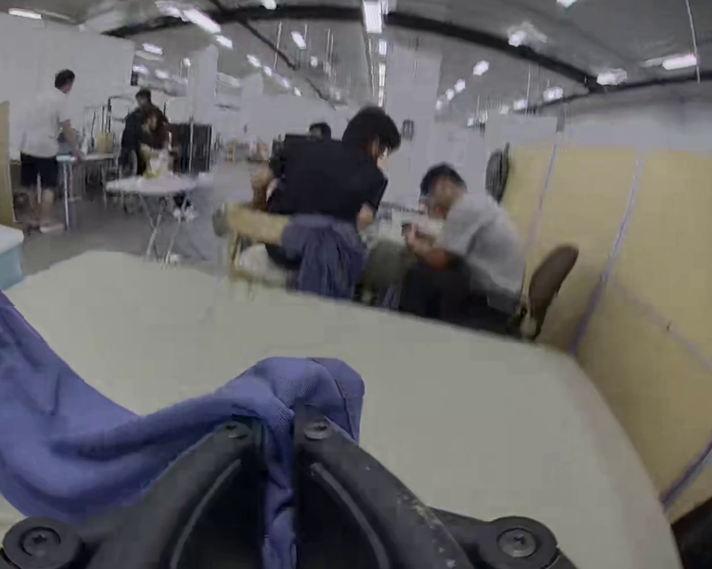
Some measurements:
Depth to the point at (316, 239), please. 1.13 m
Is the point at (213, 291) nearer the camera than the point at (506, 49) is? yes
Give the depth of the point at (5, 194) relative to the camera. 1.67 m
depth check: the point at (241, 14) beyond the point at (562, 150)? yes
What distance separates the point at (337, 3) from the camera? 4.54 m
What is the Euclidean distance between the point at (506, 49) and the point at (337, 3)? 3.27 m
